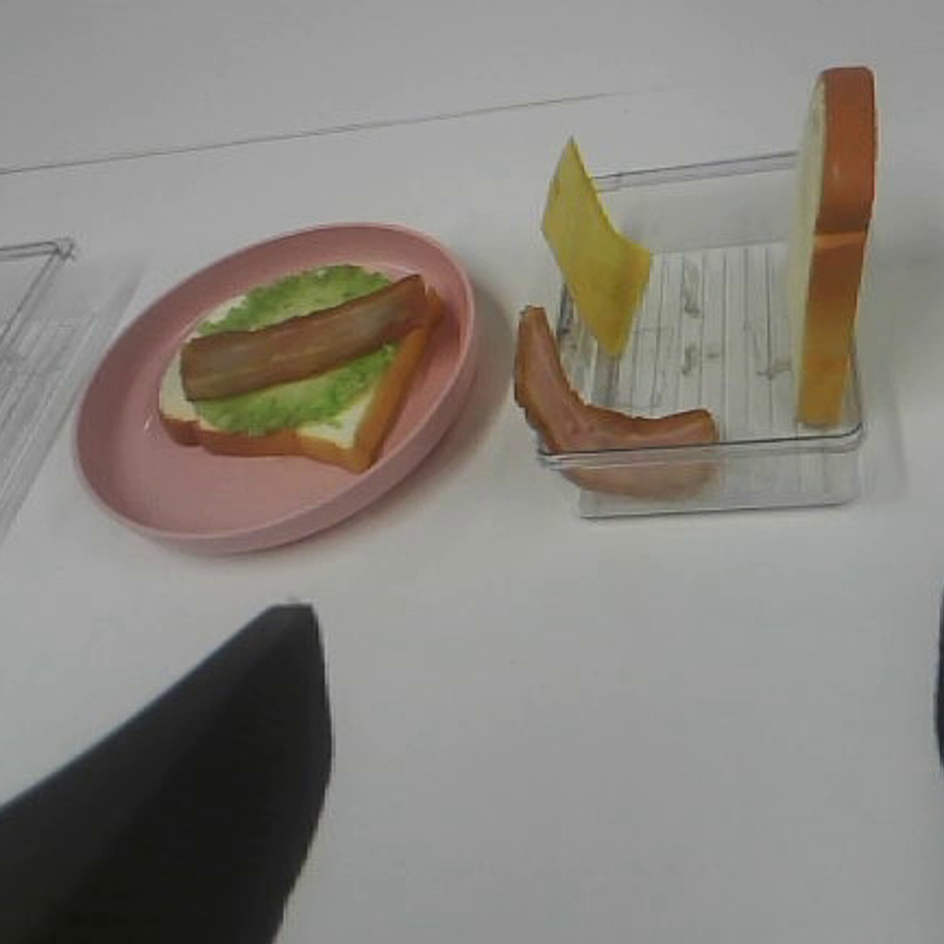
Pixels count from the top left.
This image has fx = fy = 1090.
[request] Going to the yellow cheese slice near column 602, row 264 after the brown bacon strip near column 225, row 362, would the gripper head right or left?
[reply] right
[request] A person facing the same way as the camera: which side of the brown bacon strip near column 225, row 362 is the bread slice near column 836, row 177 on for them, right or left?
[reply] right
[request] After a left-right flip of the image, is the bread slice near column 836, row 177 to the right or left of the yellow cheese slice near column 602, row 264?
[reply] left
